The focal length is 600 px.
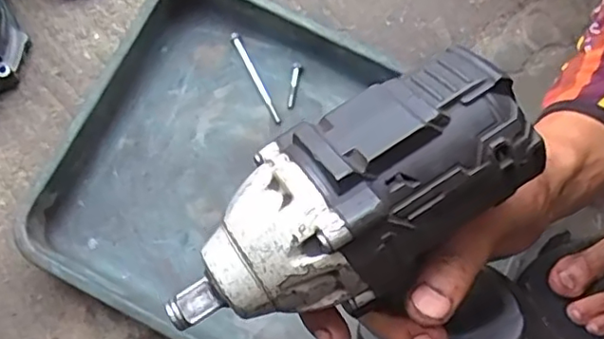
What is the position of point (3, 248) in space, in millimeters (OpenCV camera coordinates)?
(-249, 66, 484)

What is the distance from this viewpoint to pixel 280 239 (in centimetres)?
20.1

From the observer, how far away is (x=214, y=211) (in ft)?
1.633

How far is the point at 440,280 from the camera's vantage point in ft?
0.790

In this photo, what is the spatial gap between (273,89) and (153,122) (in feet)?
0.354

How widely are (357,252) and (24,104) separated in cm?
41.5

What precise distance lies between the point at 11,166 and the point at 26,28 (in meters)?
0.126

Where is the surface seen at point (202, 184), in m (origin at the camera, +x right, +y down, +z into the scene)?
(-0.084, 0.013, 0.502)

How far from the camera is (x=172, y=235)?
49.3cm

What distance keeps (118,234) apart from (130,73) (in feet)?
0.447

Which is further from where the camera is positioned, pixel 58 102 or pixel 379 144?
pixel 58 102

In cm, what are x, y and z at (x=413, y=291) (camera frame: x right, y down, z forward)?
(4.4, 4.8, 24.1)

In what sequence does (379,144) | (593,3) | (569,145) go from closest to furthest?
(379,144), (569,145), (593,3)

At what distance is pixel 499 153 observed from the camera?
213 millimetres

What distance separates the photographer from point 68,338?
475 mm

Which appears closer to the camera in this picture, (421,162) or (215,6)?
(421,162)

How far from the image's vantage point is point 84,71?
52.2 centimetres

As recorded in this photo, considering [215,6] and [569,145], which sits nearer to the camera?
[569,145]

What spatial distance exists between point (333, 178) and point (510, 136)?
0.065 meters

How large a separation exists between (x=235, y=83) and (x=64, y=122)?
0.152m

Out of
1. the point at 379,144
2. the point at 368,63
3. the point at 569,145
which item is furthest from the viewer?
the point at 368,63

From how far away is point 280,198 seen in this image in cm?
21.0

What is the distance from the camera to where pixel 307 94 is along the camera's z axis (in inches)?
20.69
